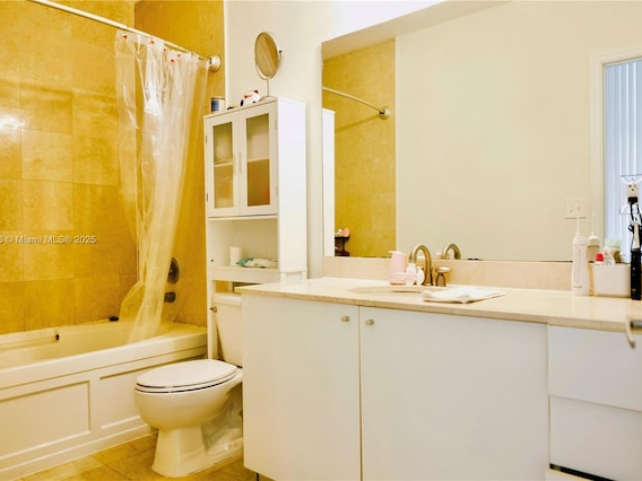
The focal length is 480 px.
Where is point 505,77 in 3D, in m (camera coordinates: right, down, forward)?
(0.71, -0.63, 1.88)

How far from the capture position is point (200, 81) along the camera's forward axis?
9.34 feet

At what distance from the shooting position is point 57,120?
294cm

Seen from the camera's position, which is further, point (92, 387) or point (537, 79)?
point (92, 387)

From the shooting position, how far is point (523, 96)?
1.84 m

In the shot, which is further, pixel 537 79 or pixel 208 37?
pixel 208 37

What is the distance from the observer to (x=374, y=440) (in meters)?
1.63

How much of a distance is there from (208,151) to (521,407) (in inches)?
78.1

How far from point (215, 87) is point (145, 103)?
51 centimetres

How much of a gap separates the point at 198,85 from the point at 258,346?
1.67 metres

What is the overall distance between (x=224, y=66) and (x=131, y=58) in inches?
22.0

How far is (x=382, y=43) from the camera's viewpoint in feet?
7.26

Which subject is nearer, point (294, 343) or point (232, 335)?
point (294, 343)

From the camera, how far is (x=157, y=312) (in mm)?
2677

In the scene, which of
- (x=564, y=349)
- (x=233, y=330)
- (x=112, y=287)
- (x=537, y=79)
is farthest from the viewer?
(x=112, y=287)

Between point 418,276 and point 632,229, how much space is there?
76 centimetres

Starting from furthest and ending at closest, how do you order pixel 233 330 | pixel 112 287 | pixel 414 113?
pixel 112 287 > pixel 233 330 > pixel 414 113

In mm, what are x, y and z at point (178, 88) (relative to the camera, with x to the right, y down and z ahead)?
(-796, -846, 2669)

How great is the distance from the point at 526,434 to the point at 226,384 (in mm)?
1354

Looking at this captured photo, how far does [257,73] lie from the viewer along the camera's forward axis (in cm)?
271

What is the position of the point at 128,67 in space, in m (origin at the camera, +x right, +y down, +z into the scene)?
(-1.00, -0.90, 2.49)

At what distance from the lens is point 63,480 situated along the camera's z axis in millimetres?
2135

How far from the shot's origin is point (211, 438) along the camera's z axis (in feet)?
7.81
